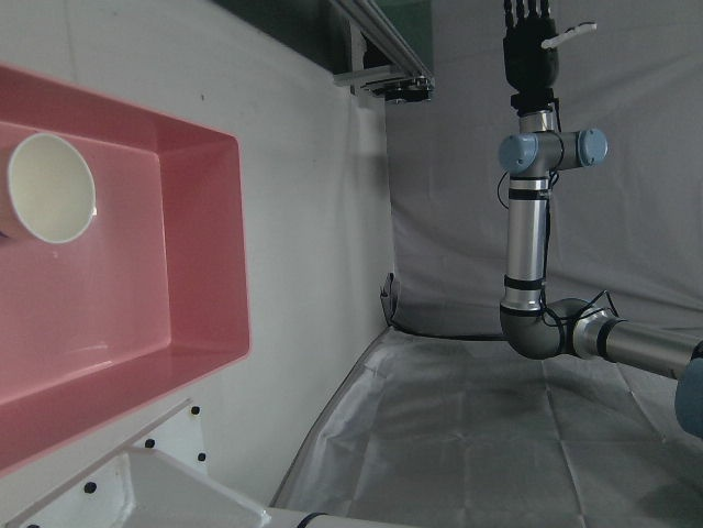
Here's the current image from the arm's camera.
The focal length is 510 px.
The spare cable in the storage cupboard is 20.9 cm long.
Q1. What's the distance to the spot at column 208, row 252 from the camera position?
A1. 22.5 in.

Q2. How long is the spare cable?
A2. The spare cable is 20.9 cm long.

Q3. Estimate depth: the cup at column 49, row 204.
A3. 14.9 in.

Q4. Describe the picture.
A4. A white cup sits in a pink bin on a white surface, with a silver robot arm and black hand in front of grey sheeting.

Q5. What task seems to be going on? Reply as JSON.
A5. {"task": "robot arm handling a cup in a bin"}

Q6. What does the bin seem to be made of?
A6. The bin seems to be made of plastic.

